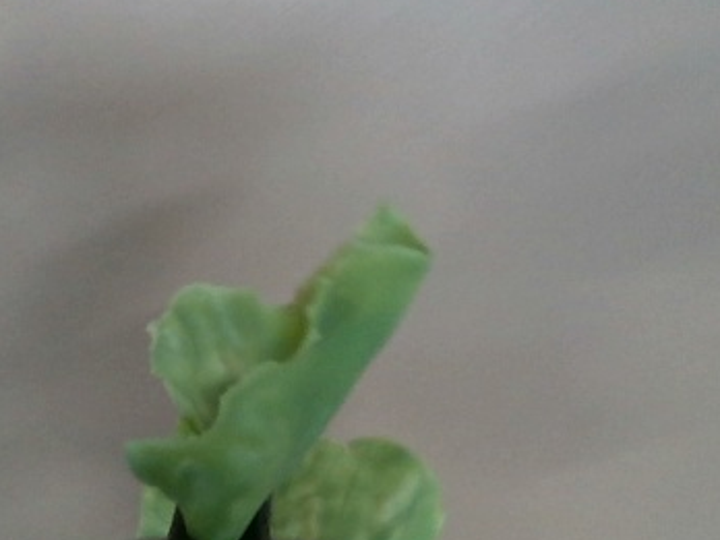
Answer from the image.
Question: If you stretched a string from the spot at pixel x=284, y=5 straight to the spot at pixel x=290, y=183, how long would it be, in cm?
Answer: about 5.3 centimeters

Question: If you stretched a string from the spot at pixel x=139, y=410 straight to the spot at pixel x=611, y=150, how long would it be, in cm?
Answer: about 17.1 centimeters

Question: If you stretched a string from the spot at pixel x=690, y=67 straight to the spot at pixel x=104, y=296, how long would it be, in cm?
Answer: about 19.4 centimeters

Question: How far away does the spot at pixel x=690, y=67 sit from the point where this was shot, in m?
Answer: about 0.248 meters

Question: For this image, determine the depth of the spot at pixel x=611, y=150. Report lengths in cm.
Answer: about 25.2 centimeters

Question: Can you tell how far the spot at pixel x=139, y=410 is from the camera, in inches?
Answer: about 10.3 inches

